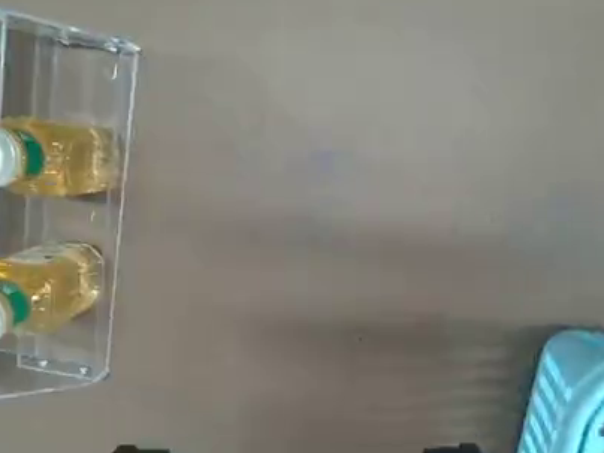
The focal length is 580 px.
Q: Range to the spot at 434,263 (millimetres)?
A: 524 mm
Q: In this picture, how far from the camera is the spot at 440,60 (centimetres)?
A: 50 cm
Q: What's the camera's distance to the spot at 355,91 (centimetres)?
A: 51 cm
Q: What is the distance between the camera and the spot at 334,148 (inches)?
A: 21 in
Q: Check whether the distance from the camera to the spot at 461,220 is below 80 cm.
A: Yes
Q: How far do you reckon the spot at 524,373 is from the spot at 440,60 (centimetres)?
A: 30 cm
